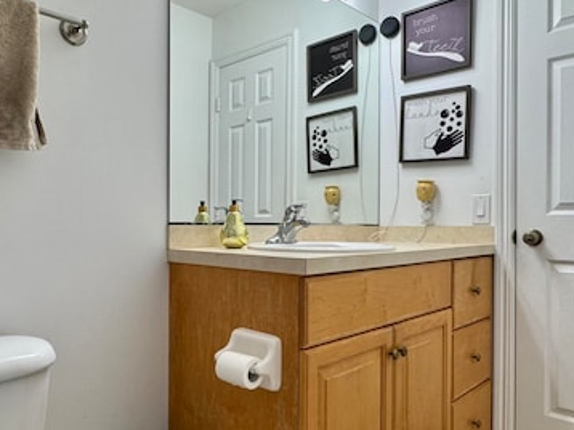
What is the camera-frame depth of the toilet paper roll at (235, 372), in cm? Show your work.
Edge pixels: (214, 363), (259, 363)
Real size across the view ~ 10.7 cm
Size in the image = 259 - 214 = 45 px
Focal length ~ 490 px
Distance from the camera = focal length * real size / size in the image = 490 * 10.7 / 45 = 116.5 cm
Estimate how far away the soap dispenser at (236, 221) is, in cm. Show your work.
Edge pixels: (232, 200), (239, 248)
Real size across the view ~ 16.2 cm
Size in the image = sqrt((239 - 232)**2 + (248 - 200)**2) = 49 px
Distance from the camera = focal length * real size / size in the image = 490 * 16.2 / 49 = 162.0 cm
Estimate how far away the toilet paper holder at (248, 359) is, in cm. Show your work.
Edge pixels: (214, 359), (282, 359)
Real size across the view ~ 16.4 cm
Size in the image = 282 - 214 = 68 px
Distance from the camera = focal length * real size / size in the image = 490 * 16.4 / 68 = 118.2 cm
